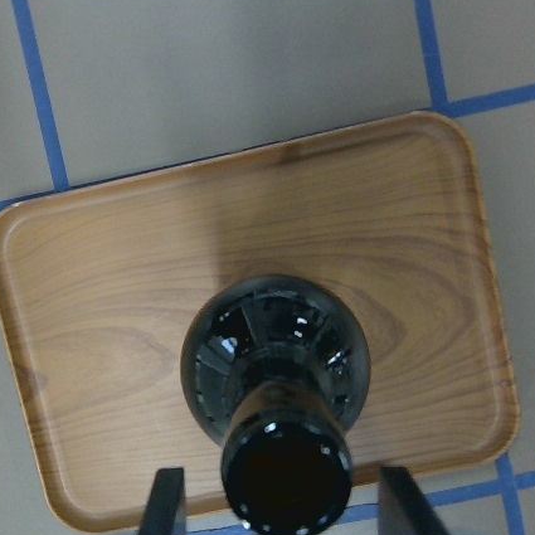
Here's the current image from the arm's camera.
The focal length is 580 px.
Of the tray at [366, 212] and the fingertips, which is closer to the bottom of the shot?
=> The fingertips.
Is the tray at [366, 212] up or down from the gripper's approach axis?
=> Up.
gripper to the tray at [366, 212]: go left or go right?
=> Right.
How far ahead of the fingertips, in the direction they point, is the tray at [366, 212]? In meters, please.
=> 0.211 m.
